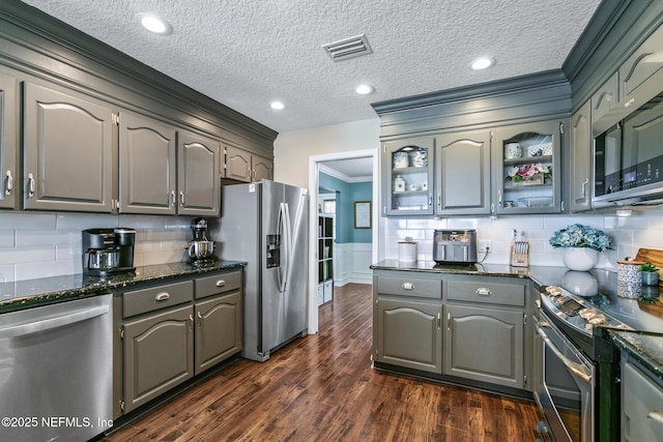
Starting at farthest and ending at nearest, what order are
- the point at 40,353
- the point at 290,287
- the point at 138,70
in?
the point at 290,287 → the point at 138,70 → the point at 40,353

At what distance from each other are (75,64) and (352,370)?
303 centimetres

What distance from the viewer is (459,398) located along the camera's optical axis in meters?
2.26

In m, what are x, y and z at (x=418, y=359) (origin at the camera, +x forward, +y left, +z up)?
(2.52, -0.72, -1.15)

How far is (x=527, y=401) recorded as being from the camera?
2.21 meters

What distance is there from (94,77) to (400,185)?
2.55 meters

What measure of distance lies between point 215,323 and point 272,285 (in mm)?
627

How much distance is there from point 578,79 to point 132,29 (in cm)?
303

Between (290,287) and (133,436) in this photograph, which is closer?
(133,436)

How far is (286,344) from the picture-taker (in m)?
3.29

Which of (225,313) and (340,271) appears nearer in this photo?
(225,313)

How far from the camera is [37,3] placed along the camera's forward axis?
64.5 inches

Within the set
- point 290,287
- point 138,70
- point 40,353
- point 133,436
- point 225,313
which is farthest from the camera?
point 290,287

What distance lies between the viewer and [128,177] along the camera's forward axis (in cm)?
220

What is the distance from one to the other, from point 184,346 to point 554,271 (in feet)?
9.48

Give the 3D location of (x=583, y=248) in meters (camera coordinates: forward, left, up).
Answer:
(2.26, -1.88, -0.21)

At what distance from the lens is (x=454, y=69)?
7.65ft

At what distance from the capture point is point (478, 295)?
232cm

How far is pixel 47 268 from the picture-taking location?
2.01 metres

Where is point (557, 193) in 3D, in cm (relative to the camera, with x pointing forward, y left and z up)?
(241, -180, 22)

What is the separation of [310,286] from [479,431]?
2.17 metres

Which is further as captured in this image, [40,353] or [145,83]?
[145,83]

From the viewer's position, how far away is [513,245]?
2.70 meters
